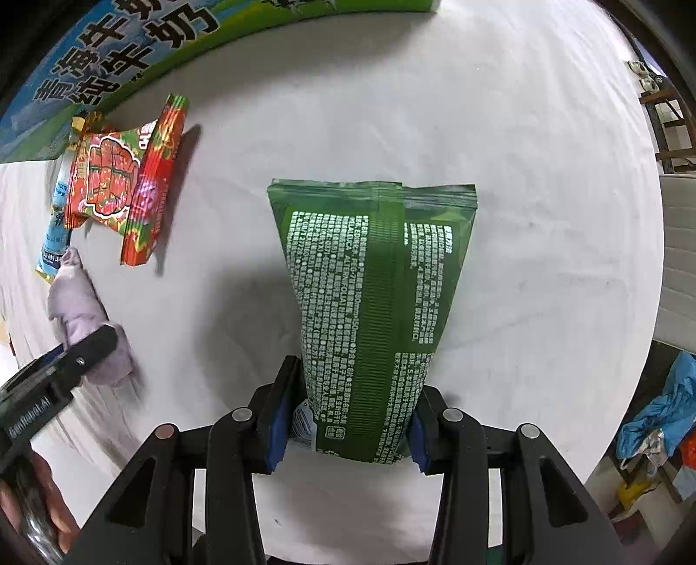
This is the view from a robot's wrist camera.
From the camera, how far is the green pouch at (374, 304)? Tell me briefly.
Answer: In camera coordinates, the green pouch at (374, 304) has a depth of 6.2 centimetres.
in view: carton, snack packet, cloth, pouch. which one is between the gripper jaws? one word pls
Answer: Pouch
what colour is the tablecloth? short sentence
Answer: The tablecloth is white.
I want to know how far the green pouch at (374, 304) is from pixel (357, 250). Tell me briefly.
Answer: As the crow flies, the green pouch at (374, 304) to pixel (357, 250) is 1.3 centimetres.
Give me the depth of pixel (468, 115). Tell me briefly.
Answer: The estimated depth of pixel (468, 115) from the camera is 7.7 centimetres.
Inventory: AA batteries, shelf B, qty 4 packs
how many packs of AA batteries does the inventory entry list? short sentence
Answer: The entry lists 4 packs of AA batteries.
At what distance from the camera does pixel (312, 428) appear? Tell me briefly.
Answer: From where the picture was taken, pixel (312, 428) is about 7.0 centimetres away.
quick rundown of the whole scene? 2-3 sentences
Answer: A black two-jaw gripper is at a green printed packet lying on a white-covered table. To the left are a small red packet, a blue-and-white wrapper and a crumpled pale purple item, with part of a box with Chinese text at the top left. A hand is partly visible at the lower left, and there's some clutter off the table on the right.
